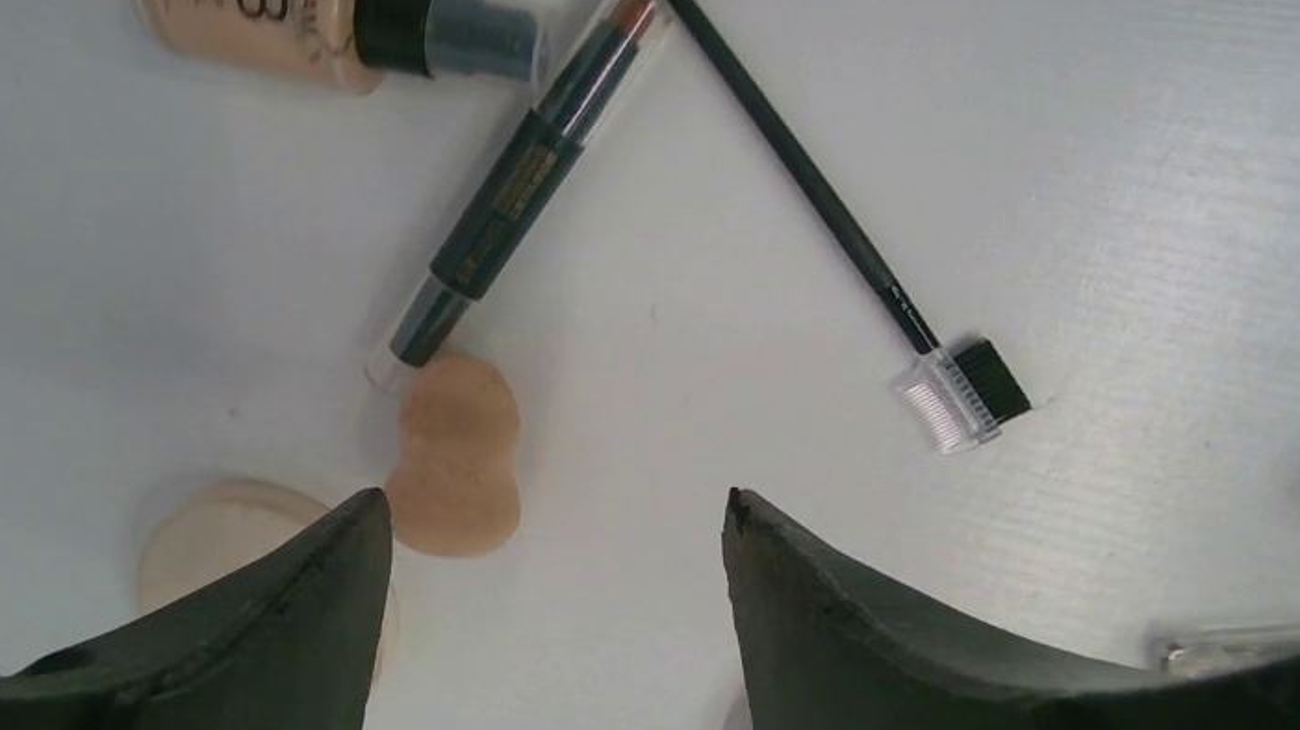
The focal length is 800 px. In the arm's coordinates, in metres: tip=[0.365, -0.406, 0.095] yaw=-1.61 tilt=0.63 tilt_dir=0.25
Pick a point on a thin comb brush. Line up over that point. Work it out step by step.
Thin comb brush: pixel (961, 390)
Spot straight below the gripper: (615, 395)
Error right in the picture ≈ 0.090 m
Error up in the picture ≈ 0.007 m
Picture right, in the arm's axes = (cos(yaw), sin(yaw)) = (cos(-1.61), sin(-1.61)) = (-0.039, -0.999)
Picture up, in the arm's axes = (-sin(yaw), cos(yaw)) = (0.999, -0.039)
Move = error right × picture right + error up × picture up = 0.090 × (-0.039, -0.999) + 0.007 × (0.999, -0.039) = (0.003, -0.090) m
Goal = tip + move = (0.365, -0.406) + (0.003, -0.090) = (0.368, -0.496) m
Distance to move = √(0.003² + (-0.090)²) = 0.090 m
Lined up before moving (within 0.02 m)? 0.090 ≥ 0.02, so no
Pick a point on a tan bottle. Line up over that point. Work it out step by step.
Tan bottle: pixel (332, 23)
Spot straight below the gripper: (615, 395)
Error right in the picture ≈ -0.059 m
Error up in the picture ≈ 0.092 m
Picture right, in the arm's axes = (cos(yaw), sin(yaw)) = (cos(-1.61), sin(-1.61)) = (-0.039, -0.999)
Picture up, in the arm's axes = (-sin(yaw), cos(yaw)) = (0.999, -0.039)
Move = error right × picture right + error up × picture up = -0.059 × (-0.039, -0.999) + 0.092 × (0.999, -0.039) = (0.094, 0.055) m
Goal = tip + move = (0.365, -0.406) + (0.094, 0.055) = (0.459, -0.351) m
Distance to move = √(0.094² + 0.055²) = 0.109 m
Lined up before moving (within 0.02 m)? 0.109 ≥ 0.02, so no
